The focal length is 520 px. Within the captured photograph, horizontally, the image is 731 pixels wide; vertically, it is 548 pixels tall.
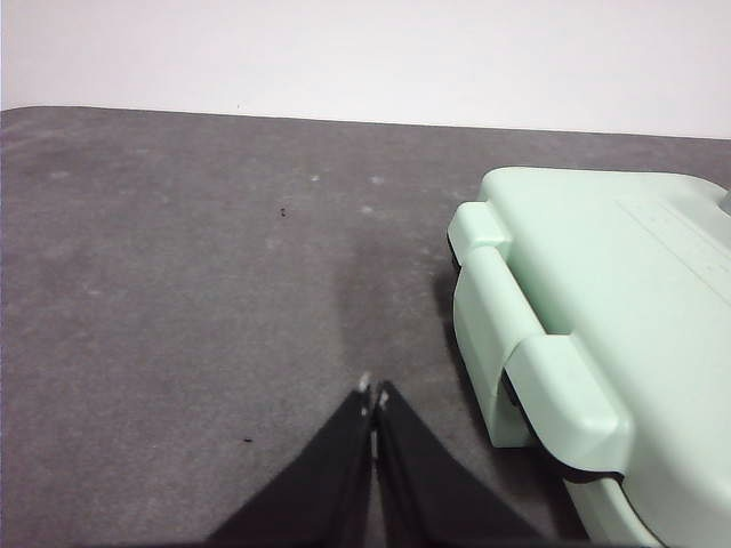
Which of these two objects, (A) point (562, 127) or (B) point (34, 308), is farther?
(A) point (562, 127)

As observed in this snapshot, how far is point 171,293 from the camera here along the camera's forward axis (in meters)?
0.341

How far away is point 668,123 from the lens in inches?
29.04

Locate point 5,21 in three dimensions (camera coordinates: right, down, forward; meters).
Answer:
(-0.421, -0.290, 0.587)

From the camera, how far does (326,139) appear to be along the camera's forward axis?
2.040 ft

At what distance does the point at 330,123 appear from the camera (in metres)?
0.676

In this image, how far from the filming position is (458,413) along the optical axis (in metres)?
0.274

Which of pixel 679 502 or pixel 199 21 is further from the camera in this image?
pixel 199 21

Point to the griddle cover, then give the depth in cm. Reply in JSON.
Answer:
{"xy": [594, 308], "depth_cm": 21.4}

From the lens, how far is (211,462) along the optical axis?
0.238m

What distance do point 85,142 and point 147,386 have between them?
390 millimetres

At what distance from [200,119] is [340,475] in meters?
0.645

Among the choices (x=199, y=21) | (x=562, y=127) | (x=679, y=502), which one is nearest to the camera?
(x=679, y=502)

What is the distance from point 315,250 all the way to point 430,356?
140mm

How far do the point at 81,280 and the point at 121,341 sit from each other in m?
0.075

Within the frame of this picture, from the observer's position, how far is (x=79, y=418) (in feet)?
0.828

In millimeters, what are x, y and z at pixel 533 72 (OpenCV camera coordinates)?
(209, -264, 680)

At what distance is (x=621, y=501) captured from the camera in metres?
0.177
